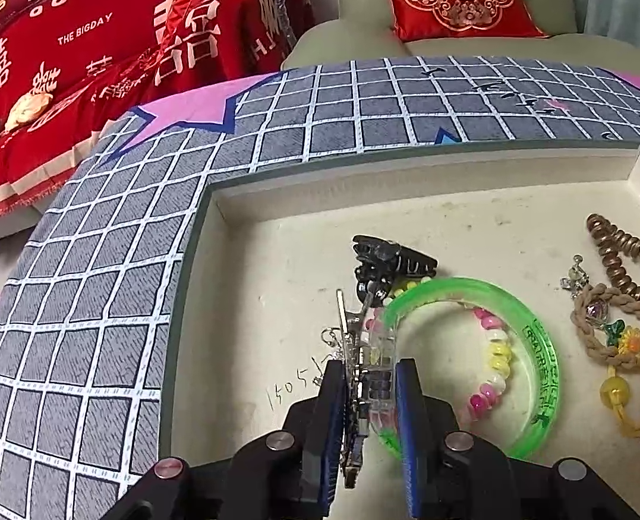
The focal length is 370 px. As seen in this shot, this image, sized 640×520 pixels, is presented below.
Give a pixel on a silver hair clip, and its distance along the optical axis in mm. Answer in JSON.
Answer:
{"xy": [352, 346], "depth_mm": 129}

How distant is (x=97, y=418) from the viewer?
0.497ft

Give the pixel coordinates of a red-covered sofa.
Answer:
(90, 43)

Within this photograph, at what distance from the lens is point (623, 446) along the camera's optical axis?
9.6 cm

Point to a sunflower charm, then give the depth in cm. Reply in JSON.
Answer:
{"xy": [630, 346], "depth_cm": 11.3}

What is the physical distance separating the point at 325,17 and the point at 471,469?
1.584 metres

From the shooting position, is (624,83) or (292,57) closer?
(624,83)

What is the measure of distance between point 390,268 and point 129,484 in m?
0.156

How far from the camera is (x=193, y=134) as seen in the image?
0.322 meters

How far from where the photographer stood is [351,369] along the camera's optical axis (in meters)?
0.123

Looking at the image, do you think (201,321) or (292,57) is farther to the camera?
(292,57)

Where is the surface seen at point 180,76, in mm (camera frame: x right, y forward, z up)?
(-334, 728, 420)

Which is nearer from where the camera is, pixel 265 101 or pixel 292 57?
pixel 265 101

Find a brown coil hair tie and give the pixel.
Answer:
(636,257)

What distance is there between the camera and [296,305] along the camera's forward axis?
0.564 feet

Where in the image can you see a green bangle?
(535, 340)

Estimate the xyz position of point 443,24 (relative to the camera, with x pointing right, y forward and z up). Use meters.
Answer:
(0.282, 0.737, 0.592)

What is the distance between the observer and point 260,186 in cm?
19.9

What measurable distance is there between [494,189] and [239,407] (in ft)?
0.605

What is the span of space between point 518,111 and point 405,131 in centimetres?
11.1

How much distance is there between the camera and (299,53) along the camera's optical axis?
1.992 feet

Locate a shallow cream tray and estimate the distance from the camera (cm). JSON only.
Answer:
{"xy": [250, 239], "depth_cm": 20.7}

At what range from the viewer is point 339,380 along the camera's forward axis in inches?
4.04
